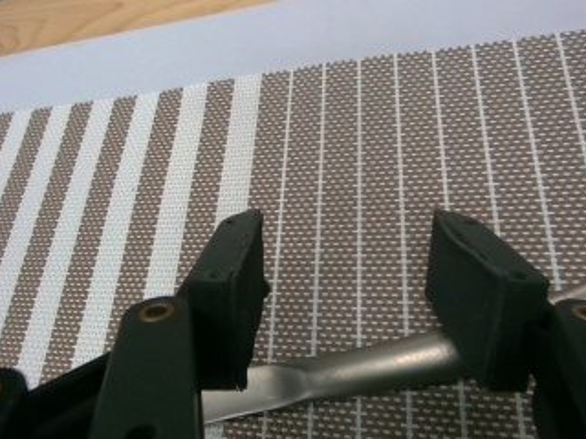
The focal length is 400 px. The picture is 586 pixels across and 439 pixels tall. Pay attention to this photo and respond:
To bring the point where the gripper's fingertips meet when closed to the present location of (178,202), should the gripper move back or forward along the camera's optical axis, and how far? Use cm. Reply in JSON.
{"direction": "forward", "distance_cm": 2.9}

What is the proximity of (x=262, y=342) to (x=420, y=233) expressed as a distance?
54mm

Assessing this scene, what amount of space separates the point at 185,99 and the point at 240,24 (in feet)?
0.132

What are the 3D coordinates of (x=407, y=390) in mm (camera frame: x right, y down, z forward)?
(28, 41, 95)

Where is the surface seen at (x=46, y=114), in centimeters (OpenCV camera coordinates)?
(-10.9, -4.7, 18.1)

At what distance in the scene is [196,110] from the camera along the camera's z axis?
15.4 cm

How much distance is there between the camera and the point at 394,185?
118 mm

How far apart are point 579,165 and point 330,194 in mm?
70

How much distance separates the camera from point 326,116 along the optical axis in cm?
13.4

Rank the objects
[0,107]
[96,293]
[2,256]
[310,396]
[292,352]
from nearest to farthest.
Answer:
1. [310,396]
2. [292,352]
3. [96,293]
4. [2,256]
5. [0,107]

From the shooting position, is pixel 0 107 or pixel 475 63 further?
pixel 0 107

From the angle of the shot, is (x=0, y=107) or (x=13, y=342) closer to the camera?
(x=13, y=342)

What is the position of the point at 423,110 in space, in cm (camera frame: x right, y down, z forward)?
(4.2, -3.5, 12.4)

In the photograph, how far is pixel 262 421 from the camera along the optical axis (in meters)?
0.092

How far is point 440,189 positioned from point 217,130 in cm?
8.1

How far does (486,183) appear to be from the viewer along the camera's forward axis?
110mm

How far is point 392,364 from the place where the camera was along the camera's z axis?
0.298ft

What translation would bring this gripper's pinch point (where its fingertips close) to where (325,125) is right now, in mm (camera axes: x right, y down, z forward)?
(-4, -38, 22)

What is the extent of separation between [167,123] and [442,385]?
130 mm

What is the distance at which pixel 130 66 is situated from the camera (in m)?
0.175

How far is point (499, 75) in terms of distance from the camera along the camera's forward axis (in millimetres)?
121

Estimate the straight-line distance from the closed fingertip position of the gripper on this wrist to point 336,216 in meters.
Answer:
0.011

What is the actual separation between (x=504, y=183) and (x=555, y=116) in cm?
2.6

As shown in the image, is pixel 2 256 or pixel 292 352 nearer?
pixel 292 352

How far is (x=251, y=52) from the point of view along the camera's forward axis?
0.157m

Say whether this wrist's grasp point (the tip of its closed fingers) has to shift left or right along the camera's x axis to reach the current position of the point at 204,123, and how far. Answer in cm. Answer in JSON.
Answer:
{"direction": "left", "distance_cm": 4.7}

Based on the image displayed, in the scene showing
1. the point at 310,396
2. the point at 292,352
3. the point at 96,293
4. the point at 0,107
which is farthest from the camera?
the point at 0,107
